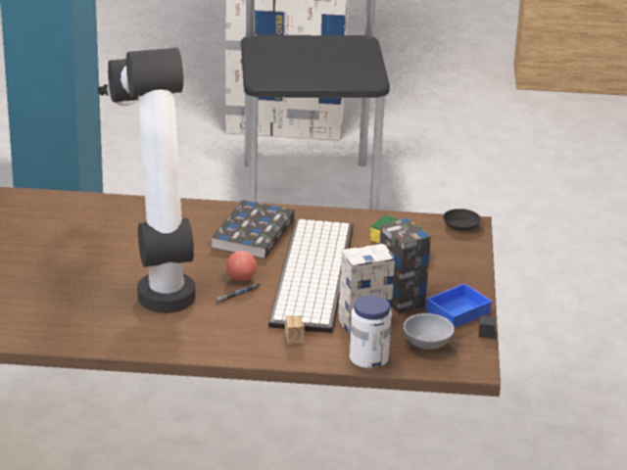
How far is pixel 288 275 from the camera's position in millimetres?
3381

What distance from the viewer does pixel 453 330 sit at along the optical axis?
10.434ft

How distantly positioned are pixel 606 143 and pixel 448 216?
2049 mm

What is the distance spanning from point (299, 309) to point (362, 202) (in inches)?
73.88

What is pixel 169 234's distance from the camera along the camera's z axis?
321.1 cm

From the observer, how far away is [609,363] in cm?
436.1

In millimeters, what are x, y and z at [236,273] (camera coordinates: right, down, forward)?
(-161, 81, 3353)

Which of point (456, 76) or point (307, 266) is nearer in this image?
point (307, 266)

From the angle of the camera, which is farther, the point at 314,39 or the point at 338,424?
the point at 314,39

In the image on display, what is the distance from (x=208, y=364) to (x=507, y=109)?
9.444ft

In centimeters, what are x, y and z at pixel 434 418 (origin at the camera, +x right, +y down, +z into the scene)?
(31.1, 47.3, 411.8)

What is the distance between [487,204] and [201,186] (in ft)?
3.028

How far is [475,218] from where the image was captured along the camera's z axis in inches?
142.97

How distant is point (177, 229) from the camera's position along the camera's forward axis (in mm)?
3220

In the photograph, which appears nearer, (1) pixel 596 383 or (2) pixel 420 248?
(2) pixel 420 248

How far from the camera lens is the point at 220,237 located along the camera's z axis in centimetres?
349.4

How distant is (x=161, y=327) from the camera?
10.579 feet
